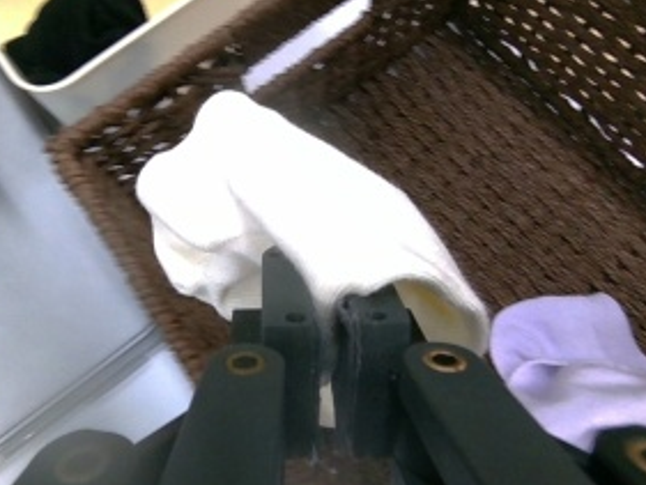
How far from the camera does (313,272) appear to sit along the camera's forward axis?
9.3 centimetres

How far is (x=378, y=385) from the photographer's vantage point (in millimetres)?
79

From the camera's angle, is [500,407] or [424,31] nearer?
[500,407]

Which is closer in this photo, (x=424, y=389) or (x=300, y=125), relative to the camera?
(x=424, y=389)

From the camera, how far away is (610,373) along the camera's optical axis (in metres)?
0.238

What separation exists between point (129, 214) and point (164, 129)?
0.043 metres

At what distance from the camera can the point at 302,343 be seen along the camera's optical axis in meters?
0.077

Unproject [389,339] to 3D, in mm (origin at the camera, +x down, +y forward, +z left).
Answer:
(15, 79, -10)

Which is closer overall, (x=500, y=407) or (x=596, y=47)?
(x=500, y=407)

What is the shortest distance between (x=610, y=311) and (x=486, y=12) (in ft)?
0.639

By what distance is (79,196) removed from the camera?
0.185m

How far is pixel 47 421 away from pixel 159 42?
225 millimetres

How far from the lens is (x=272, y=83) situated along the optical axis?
0.840 ft

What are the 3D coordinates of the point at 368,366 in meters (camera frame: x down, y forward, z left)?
(0.019, 0.079, -0.007)

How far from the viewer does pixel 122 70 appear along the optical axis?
0.272 m

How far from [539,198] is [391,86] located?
0.115m

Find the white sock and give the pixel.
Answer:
(281, 196)

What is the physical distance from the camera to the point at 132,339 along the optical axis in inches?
11.12
